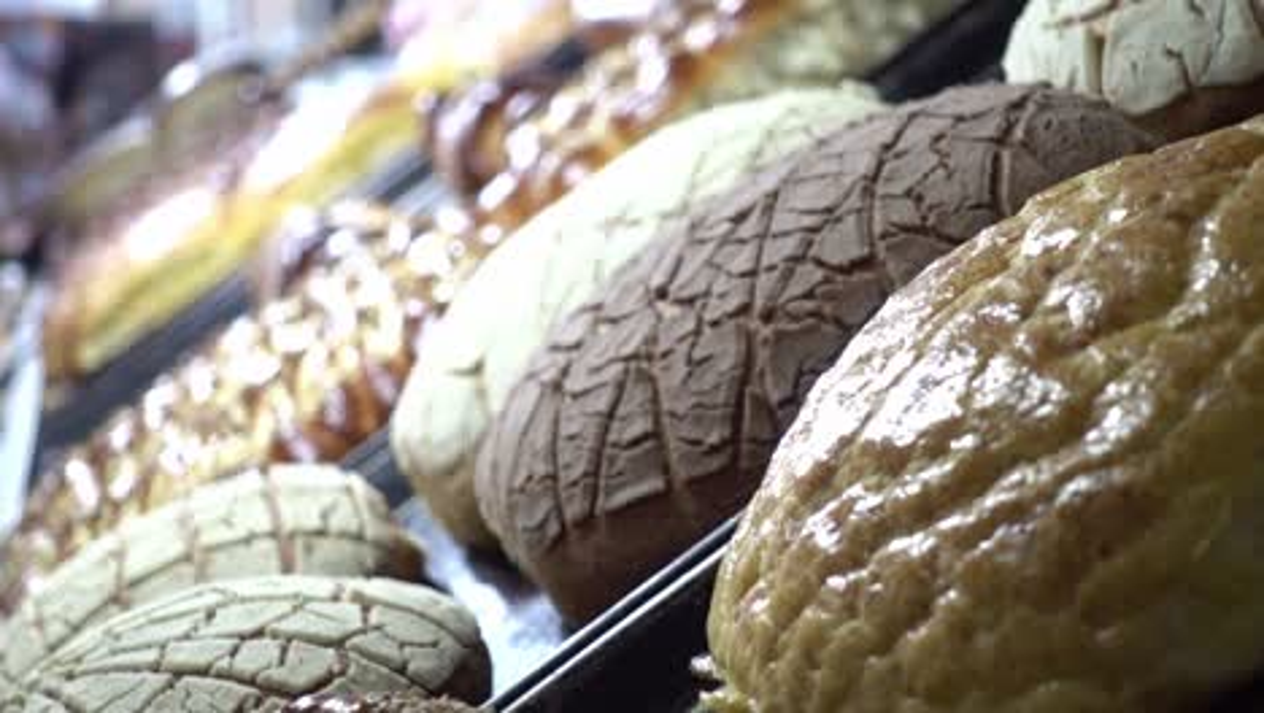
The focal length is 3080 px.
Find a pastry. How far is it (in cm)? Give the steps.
Location: (746, 328)
Endpoints: (503, 538), (1049, 90)
Size in the image = √((1049 - 503)² + (538 - 90)²) = 706 px
Real size ≈ 11.5 cm
Distance from the camera = focal length · real size / size in the image = 3080 · 11.5 / 706 = 50.2 cm
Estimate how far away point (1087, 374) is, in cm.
41.2
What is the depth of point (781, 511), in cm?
43.0
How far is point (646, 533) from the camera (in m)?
0.507
